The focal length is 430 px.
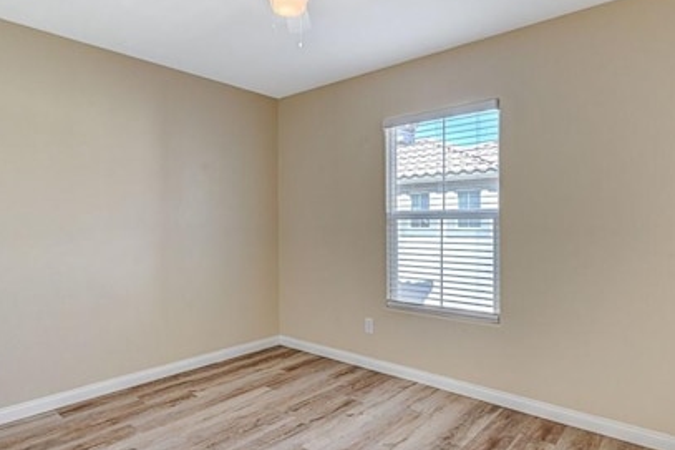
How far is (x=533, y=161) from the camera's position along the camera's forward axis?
276cm

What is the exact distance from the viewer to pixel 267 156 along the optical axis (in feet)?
13.8

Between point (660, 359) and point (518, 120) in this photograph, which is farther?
point (518, 120)

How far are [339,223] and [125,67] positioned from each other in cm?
207

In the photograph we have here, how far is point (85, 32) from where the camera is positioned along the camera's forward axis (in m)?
2.79

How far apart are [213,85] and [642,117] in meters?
3.11

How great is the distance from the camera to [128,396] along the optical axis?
119 inches

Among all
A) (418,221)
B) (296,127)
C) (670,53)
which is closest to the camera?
(670,53)

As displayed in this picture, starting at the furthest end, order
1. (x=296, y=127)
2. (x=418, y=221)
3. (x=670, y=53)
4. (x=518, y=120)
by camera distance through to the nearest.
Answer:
(x=296, y=127) → (x=418, y=221) → (x=518, y=120) → (x=670, y=53)

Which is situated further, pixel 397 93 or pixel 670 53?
pixel 397 93

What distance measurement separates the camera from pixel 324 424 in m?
2.63

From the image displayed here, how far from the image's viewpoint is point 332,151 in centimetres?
387

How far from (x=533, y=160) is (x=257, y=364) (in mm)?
2670

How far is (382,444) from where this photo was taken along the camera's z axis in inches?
95.1

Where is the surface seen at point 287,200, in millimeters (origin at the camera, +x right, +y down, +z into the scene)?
(-493, -248, 4235)

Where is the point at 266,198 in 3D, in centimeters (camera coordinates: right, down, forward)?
(-70, -26, 421)

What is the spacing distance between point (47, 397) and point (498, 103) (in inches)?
138

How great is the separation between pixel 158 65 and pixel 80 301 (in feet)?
6.11

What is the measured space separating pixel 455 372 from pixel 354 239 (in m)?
1.30

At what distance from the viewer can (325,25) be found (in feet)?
8.96

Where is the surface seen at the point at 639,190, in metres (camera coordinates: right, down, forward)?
(1.62, -0.19, 2.38)

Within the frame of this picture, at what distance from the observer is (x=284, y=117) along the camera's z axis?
4258 millimetres

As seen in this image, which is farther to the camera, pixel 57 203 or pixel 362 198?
pixel 362 198
